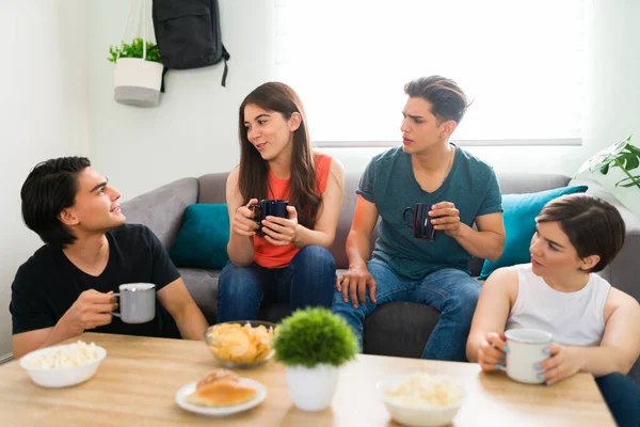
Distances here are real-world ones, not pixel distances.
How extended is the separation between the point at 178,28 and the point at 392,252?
5.99 ft

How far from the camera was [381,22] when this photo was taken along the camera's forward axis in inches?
115

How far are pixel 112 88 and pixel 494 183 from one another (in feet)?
7.97

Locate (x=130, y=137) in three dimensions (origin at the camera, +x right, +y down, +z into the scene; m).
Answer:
(-1.14, -0.46, 3.39)

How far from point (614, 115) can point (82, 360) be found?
2.52 meters

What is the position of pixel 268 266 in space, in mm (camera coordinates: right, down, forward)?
(-185, 189, 2025)

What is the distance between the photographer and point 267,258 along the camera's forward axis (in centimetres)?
203

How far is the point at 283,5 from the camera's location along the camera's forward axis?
121 inches

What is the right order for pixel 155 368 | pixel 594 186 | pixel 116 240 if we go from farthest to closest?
1. pixel 594 186
2. pixel 116 240
3. pixel 155 368

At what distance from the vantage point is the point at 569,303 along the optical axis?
4.70 feet

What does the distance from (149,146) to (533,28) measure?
86.5 inches

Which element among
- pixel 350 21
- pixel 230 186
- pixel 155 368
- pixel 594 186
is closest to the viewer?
pixel 155 368

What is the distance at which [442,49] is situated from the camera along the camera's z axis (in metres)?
2.84

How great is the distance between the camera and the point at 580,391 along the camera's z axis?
1053 mm

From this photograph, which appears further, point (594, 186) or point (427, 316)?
point (594, 186)

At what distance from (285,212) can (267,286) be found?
1.33 ft

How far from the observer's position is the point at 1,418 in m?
0.99

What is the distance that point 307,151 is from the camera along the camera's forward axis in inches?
81.3

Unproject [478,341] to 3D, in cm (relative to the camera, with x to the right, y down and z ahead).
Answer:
(37, 30, 133)

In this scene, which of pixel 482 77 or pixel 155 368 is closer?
pixel 155 368

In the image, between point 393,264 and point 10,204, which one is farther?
point 10,204

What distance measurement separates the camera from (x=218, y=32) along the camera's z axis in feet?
10.1

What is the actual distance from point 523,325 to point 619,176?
1565 millimetres
